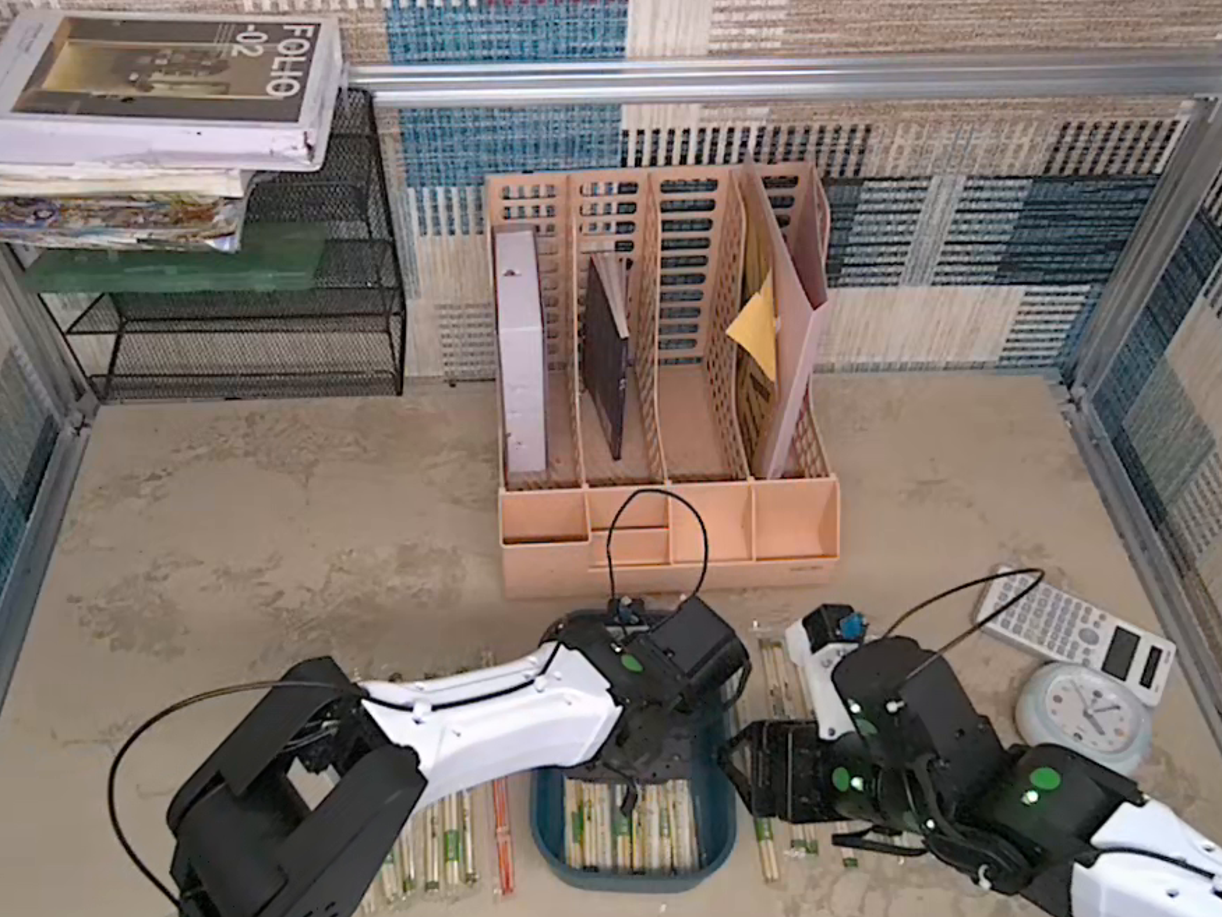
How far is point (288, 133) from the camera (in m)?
0.82
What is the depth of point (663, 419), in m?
1.19
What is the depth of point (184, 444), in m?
1.19
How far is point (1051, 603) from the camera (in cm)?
102.9
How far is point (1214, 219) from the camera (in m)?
1.04
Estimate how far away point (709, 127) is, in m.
1.03
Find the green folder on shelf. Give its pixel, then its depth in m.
(255, 267), 0.964 m
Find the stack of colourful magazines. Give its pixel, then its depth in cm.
(99, 207), 84.3 cm
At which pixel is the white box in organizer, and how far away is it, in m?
(518, 256), 1.058 m
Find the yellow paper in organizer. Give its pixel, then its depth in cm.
(753, 328), 90.3 cm
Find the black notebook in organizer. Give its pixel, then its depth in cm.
(606, 337), 103.6 cm
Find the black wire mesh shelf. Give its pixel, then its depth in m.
(345, 338), 1.221 m
